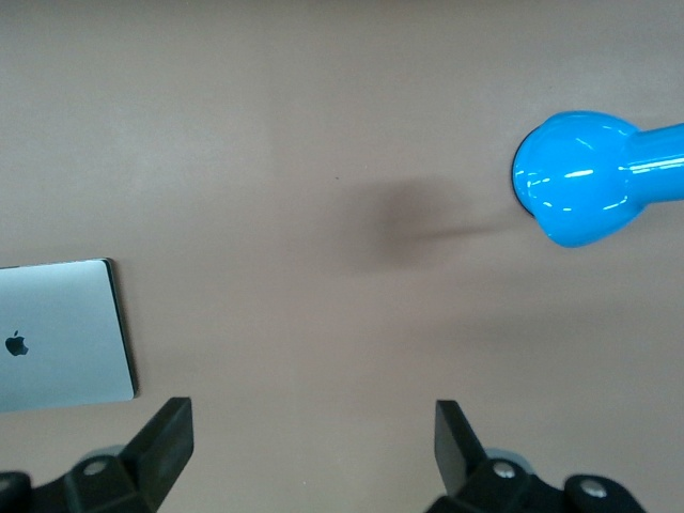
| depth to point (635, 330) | 60.2 cm |
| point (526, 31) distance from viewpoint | 53.7 cm |
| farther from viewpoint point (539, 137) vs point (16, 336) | point (16, 336) |
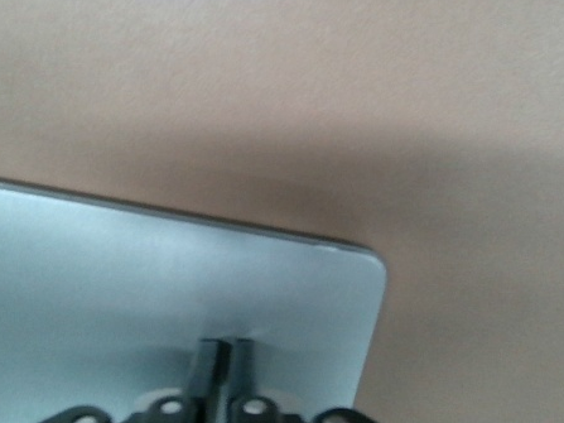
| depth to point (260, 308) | 16.0 cm |
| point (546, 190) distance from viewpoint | 16.2 cm |
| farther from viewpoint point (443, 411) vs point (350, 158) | point (443, 411) |
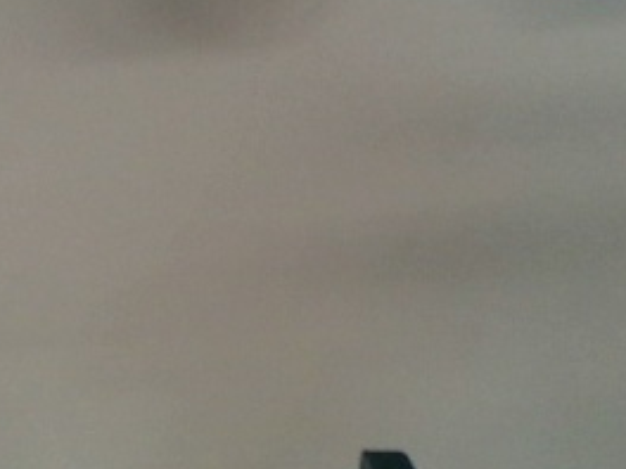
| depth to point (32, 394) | 61.0 cm |
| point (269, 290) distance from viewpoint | 61.7 cm |
